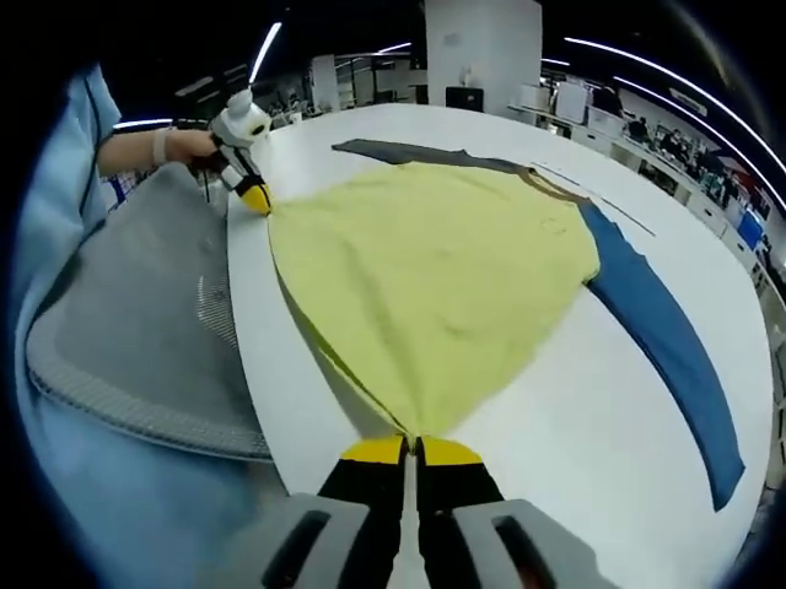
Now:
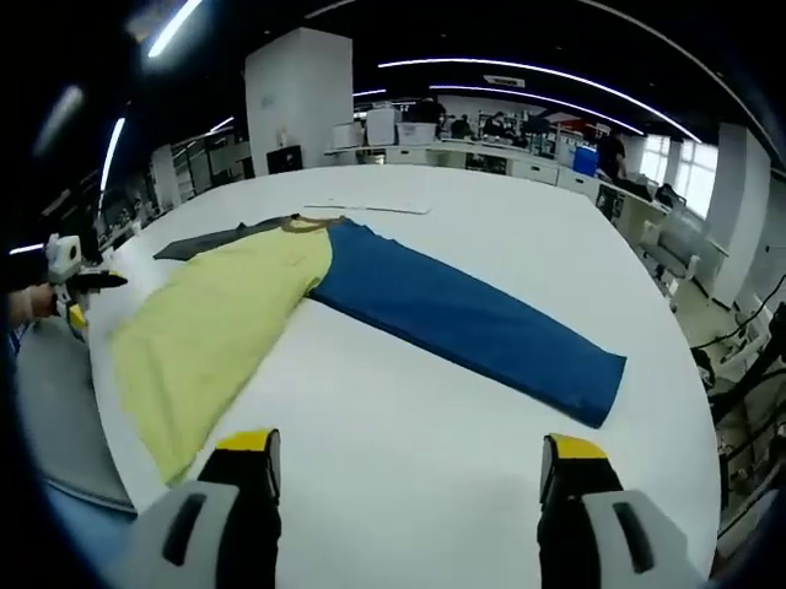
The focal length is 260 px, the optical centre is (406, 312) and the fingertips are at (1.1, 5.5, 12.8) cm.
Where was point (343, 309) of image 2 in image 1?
[625, 324]
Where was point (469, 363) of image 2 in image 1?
[695, 431]
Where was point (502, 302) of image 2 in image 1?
[714, 380]
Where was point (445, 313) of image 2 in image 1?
[689, 371]
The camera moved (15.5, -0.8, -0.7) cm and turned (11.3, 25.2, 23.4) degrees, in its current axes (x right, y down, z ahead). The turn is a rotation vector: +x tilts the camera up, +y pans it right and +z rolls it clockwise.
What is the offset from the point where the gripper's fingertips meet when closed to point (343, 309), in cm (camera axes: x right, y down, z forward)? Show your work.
Match in image 1: (625, 324)
Lens distortion: too large to triangulate
Estimated depth ≈ 23.5 cm
Right of the camera = (x − centre x) × depth / focal length = (343 − 406) × 23.5 / 260 = -5.7 cm
Down from the camera = (y − centre y) × depth / focal length = (309 − 312) × 23.5 / 260 = -0.3 cm
From the fingertips = (right, down, depth) − fingertips = (-5.7, -0.3, 23.5) − (1.1, 5.5, 12.8) = (-6.8, -5.8, 10.7) cm
Is that point where the fingertips would close? no
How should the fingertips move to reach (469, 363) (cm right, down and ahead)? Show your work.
Match in image 1: (695, 431)
Lens distortion: too large to triangulate
Estimated depth ≈ 18.2 cm
Right of the camera ≈ 4.6 cm
Down from the camera ≈ 3.7 cm
From the fingertips = (right, down, depth) − fingertips = (4.6, 3.7, 18.2) − (1.1, 5.5, 12.8) = (3.5, -1.8, 5.4) cm
Is that point where the fingertips would close? no
